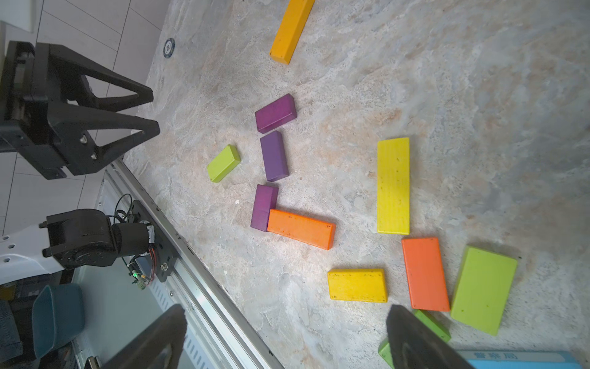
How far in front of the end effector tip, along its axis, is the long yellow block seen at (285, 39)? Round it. 29 centimeters.
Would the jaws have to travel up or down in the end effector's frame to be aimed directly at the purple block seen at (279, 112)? Up.
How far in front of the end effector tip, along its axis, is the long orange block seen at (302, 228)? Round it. 15 centimeters.
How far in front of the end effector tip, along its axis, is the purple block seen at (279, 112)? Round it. 25 centimeters.
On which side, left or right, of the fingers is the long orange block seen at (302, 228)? Right.
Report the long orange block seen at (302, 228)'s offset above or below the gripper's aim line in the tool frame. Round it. Down by 6 centimeters.
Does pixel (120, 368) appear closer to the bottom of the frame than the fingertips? Yes.
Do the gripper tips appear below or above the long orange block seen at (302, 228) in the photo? Below.
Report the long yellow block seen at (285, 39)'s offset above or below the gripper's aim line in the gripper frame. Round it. Up by 14 centimeters.
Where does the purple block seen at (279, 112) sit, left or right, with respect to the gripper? Left.
